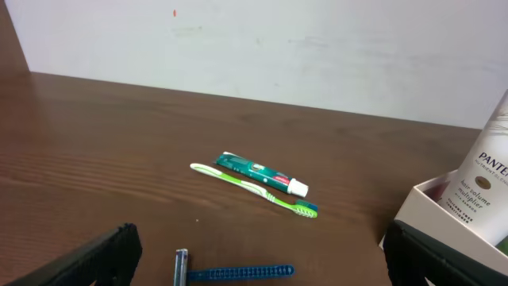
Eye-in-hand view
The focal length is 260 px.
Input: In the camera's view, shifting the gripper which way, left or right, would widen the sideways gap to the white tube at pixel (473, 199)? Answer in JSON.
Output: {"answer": "left"}
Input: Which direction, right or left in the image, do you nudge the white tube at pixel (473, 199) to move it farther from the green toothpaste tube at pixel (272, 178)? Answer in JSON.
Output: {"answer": "right"}
